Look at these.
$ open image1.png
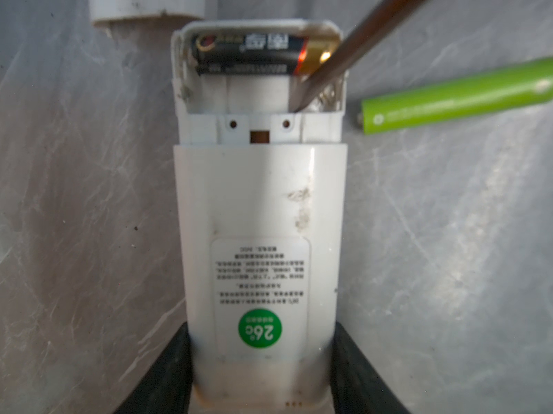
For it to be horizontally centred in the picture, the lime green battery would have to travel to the left.
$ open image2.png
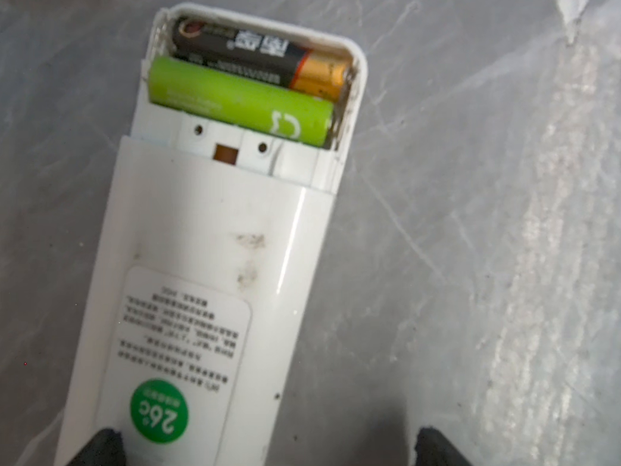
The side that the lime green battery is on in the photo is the left.
